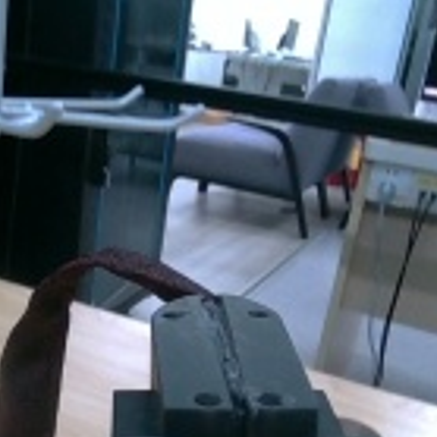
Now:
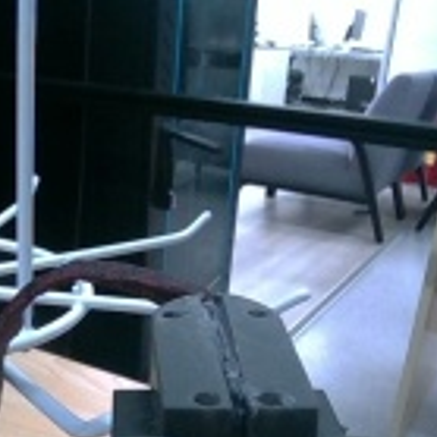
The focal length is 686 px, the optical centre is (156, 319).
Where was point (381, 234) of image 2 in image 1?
[306, 230]
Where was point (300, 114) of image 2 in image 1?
[236, 95]
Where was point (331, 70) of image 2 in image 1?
[264, 77]
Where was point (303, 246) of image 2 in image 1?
[232, 239]
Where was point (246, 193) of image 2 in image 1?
[178, 186]
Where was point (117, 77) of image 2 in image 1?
[57, 55]
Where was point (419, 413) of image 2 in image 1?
hidden
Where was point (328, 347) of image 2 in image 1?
hidden
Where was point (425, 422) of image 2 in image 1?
hidden
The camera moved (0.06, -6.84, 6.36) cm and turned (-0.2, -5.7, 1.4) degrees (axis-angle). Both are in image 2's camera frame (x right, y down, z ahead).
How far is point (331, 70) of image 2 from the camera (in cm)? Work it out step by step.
Same point in image 1: (264, 77)
Lens distortion: small
Without the rotation = (264, 77) rotated by (0.2, 5.7, -1.4) degrees = (329, 66)
Shift in y = 66 - 70 = -4 px, too small to triangulate
Estimated depth ~ 423.4 cm
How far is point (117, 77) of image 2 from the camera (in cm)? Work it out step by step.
Same point in image 1: (57, 55)
Lens distortion: small
Without the rotation = (57, 55) rotated by (0.2, 5.7, -1.4) degrees = (119, 56)
Shift in y = 56 - 77 = -21 px
Pixels from centre = 56 - 319 = -263 px
Depth = (focal length * move down - pixels from centre * move ahead) / shift = (686 * (-6.84) - (-263) * 6.36) / (-21) = (-4692.24 - (-1672.68)) / (-21) = -3019.56 / (-21) = 143.8 cm
